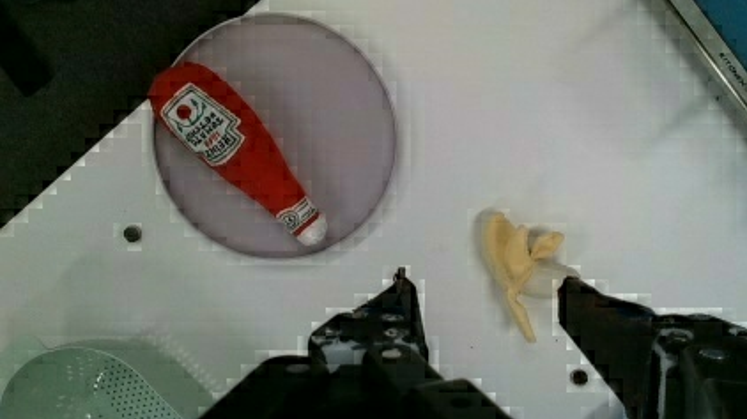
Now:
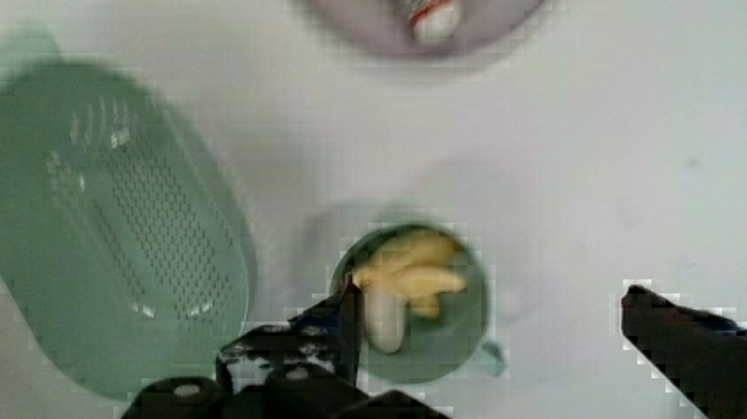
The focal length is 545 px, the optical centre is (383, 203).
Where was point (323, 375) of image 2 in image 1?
on the gripper
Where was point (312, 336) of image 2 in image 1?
on the gripper
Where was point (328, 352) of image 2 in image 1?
on the gripper
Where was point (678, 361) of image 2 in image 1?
on the gripper
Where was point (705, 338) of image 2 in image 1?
on the gripper
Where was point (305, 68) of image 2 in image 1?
out of view
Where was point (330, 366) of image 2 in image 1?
on the gripper
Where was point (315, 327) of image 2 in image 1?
on the gripper
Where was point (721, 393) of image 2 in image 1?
on the gripper
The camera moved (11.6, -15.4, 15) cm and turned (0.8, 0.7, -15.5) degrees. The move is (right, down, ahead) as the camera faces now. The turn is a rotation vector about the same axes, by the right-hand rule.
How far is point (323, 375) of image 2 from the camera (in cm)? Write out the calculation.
Match in image 1: it moves with the camera, so can't triangulate
Depth by eye ≈ 10.1 cm
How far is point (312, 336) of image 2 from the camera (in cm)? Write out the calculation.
Match in image 1: it moves with the camera, so can't triangulate
Depth by eye ≈ 12.0 cm
